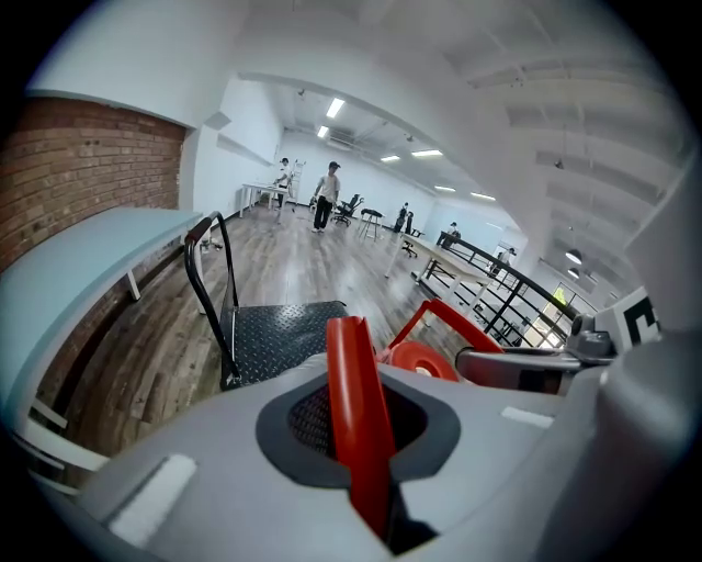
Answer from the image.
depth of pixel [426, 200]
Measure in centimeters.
667.2 cm.
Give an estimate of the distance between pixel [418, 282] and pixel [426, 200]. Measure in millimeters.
5840 mm.
